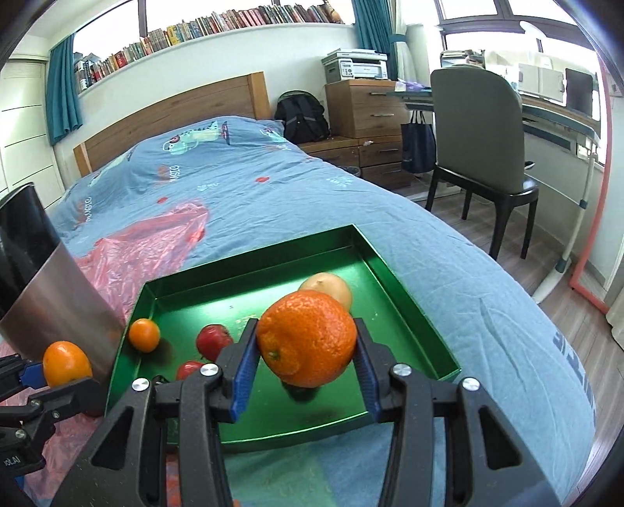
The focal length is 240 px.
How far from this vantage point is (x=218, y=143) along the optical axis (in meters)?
1.07

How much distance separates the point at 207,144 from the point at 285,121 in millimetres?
613

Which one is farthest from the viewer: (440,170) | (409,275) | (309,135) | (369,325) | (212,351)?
(309,135)

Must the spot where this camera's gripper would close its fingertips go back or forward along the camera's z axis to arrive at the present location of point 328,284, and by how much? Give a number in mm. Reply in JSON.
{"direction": "forward", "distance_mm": 78}

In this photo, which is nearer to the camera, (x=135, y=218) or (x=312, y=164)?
(x=135, y=218)

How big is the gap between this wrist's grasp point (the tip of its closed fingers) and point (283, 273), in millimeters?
168

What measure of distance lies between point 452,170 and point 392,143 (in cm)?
84.2

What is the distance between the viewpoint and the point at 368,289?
0.25 m

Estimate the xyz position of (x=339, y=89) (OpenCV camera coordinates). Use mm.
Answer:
(238, -1175, 1324)

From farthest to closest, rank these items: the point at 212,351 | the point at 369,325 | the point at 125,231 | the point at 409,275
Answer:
the point at 125,231, the point at 409,275, the point at 369,325, the point at 212,351

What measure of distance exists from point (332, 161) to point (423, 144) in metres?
0.62

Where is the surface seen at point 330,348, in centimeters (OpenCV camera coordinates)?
(1.0, 3.3, 8.8)

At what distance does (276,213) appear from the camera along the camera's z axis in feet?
1.43

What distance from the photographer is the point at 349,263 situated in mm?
286

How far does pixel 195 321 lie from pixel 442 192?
1827mm

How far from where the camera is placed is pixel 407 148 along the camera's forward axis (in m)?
1.30

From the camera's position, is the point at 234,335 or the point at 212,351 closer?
the point at 212,351

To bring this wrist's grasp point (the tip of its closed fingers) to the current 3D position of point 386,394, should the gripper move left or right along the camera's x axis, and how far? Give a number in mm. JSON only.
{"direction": "right", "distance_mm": 27}

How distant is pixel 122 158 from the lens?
0.92 metres

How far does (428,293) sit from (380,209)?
8.11 inches

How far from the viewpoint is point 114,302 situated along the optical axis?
0.27 meters

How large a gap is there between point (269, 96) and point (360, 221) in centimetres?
158.0

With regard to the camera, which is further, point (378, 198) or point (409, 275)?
point (378, 198)

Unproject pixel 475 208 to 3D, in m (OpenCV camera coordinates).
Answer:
(1.195, -0.375, 1.333)

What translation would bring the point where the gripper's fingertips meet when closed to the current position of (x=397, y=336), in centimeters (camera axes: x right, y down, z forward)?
(8.1, 3.0, 6.7)

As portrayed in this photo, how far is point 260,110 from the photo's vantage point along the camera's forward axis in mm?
1415

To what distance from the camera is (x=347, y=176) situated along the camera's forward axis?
1.938ft
